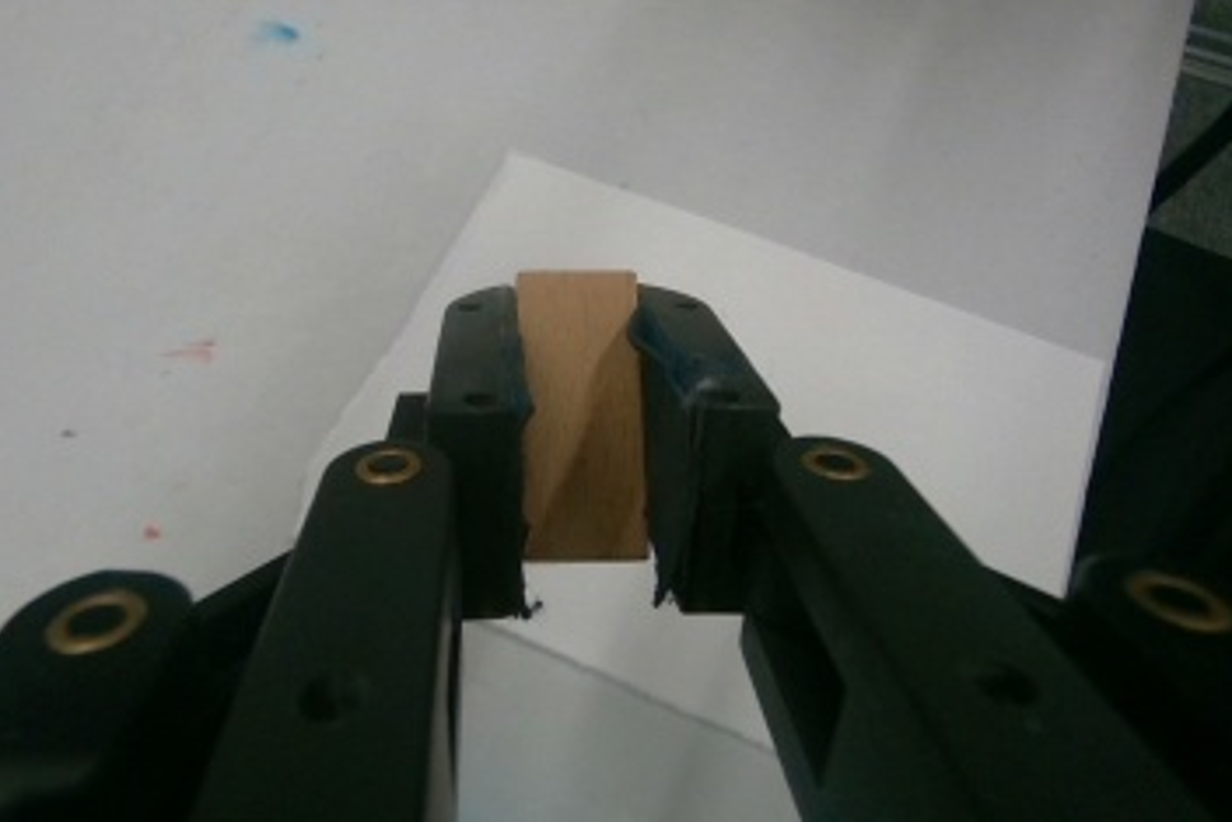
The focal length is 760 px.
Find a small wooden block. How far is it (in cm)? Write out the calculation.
Pixel: (582, 411)
Endpoints: (577, 269), (586, 559)
Span in the image = sqrt((586 - 577)^2 + (559 - 269)^2) = 290 px
True span: about 3.8 cm
Depth = focal length * true span / span in the image = 760 * 3.8 / 290 = 10.0 cm
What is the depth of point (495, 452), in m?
0.081
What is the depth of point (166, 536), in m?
0.163
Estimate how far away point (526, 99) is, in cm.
19.7
